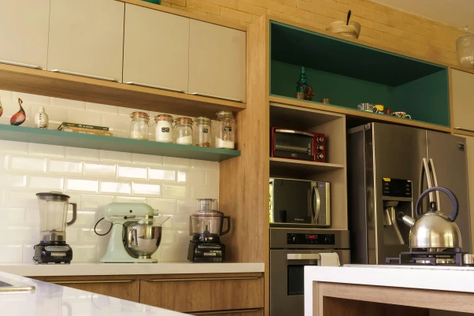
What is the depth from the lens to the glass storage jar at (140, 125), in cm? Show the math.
Edge pixels: (139, 111), (139, 139)
Actual span parallel to the image plane ≈ 17.1 cm
Span in pixels = 139 - 111 = 28 px
Focal length ≈ 540 px
Depth = focal length · actual span / span in pixels = 540 · 17.1 / 28 = 329.8 cm
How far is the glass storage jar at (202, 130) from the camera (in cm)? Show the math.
Edge pixels: (202, 116), (202, 146)
Actual span parallel to the image plane ≈ 19.2 cm
Span in pixels = 146 - 116 = 30 px
Depth = focal length · actual span / span in pixels = 540 · 19.2 / 30 = 345.6 cm
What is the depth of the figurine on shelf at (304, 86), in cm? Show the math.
Edge pixels: (304, 66), (299, 99)
Actual span parallel to the image plane ≈ 22.6 cm
Span in pixels = √((304 - 299)² + (99 - 66)²) = 33 px
Depth = focal length · actual span / span in pixels = 540 · 22.6 / 33 = 369.8 cm
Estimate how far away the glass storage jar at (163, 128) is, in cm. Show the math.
Edge pixels: (164, 114), (164, 142)
Actual span parallel to the image plane ≈ 17.3 cm
Span in pixels = 142 - 114 = 28 px
Depth = focal length · actual span / span in pixels = 540 · 17.3 / 28 = 333.6 cm
